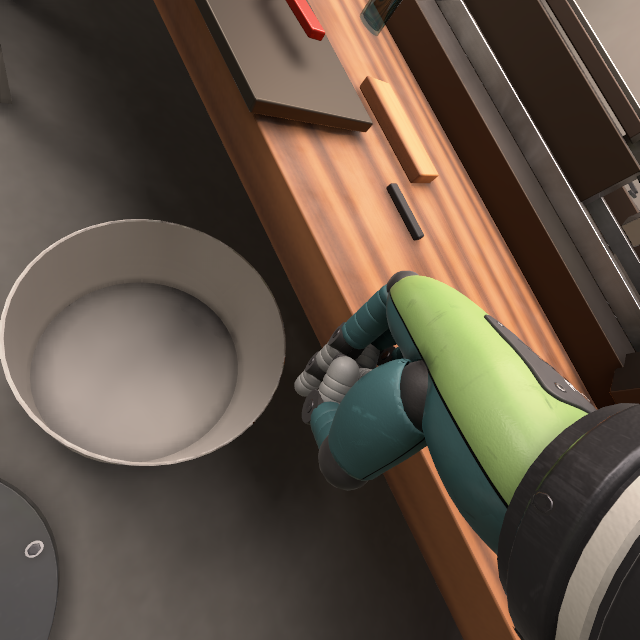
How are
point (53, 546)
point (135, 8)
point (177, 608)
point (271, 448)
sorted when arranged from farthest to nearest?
point (135, 8) > point (271, 448) > point (177, 608) > point (53, 546)

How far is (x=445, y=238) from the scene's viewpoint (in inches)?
13.93

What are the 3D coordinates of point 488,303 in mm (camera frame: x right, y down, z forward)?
(193, -19, 359)

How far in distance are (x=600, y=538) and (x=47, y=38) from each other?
1577mm

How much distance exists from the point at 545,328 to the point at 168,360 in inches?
33.01

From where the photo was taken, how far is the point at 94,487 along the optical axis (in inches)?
26.89

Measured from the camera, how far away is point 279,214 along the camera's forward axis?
0.251 metres

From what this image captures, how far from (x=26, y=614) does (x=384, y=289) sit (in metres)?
0.850

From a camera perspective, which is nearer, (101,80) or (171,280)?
(171,280)

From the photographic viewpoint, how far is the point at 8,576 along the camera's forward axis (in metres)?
0.546

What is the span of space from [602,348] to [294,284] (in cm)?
43.2

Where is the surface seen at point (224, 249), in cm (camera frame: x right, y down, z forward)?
(-22.6, -16.7, 74.1)

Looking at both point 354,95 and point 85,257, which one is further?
point 85,257

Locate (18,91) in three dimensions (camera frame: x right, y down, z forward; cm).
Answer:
(-84.1, -63.7, 87.5)

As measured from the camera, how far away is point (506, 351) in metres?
0.087

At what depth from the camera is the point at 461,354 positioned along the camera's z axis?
8.7cm

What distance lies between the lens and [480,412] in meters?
0.074

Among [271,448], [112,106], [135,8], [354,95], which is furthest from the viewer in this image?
[135,8]

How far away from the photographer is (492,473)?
6.7 cm

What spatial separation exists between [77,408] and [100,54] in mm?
1176

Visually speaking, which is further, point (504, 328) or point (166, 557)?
point (166, 557)

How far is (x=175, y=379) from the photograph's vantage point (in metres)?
0.842

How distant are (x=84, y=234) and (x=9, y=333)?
8.07 inches
